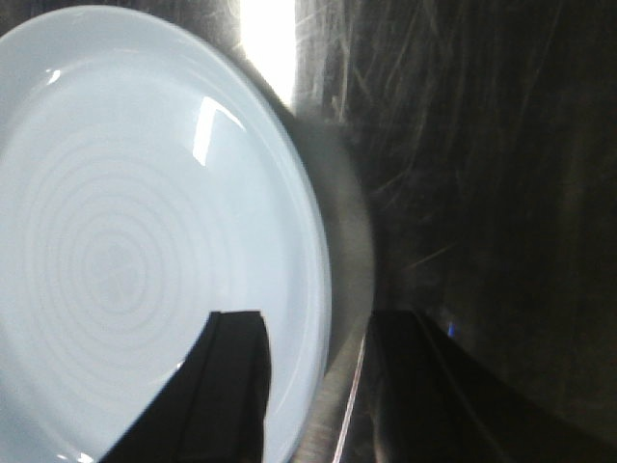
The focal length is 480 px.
Please tell me the depth of pixel (27, 282) as seen from the camera. (Unit: inches) Reply in plain English. -> Roughly 7.6 inches from the viewpoint.
I want to know how far pixel (186, 314) is from the camera. (Unit: inches) Reply in plain English. -> Around 6.6 inches.
What's the depth of the plate at (125, 221) in this frame? (Unit: inches) Reply in plain English. -> It's 6.9 inches away.
Can you tell how far pixel (490, 359) is from the camera? (Unit: inches) Reply in plain English. -> It's roughly 5.4 inches from the lens.
